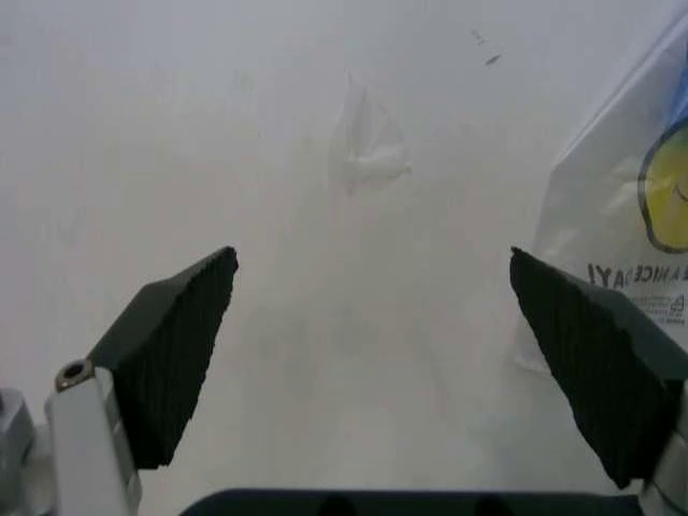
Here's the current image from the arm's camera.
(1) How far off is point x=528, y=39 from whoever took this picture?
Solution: 31.0 centimeters
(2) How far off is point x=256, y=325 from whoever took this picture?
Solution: 34.9 centimeters
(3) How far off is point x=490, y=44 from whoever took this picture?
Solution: 30.7 centimeters
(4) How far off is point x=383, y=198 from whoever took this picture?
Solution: 33.1 centimeters
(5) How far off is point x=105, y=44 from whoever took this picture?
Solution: 27.0 centimeters
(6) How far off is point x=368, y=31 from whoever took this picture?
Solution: 29.2 centimeters
